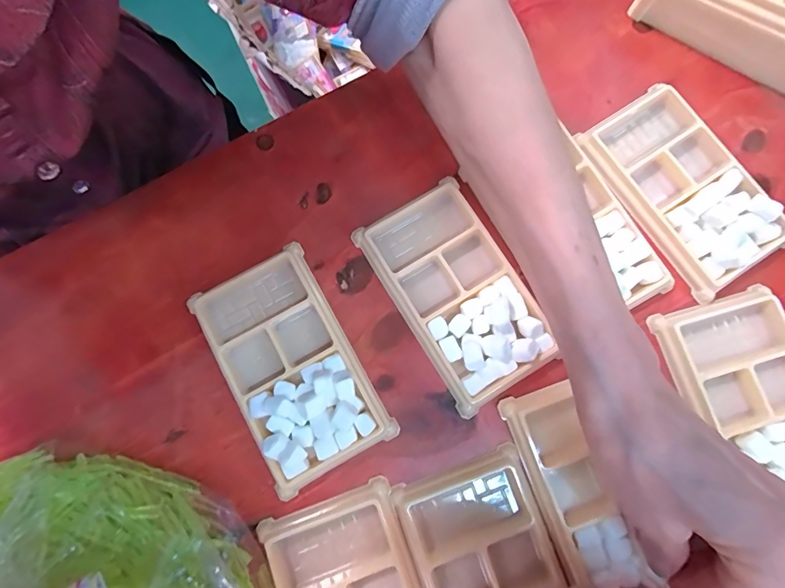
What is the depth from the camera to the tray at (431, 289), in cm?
25.3
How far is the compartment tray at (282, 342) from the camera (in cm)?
24.3
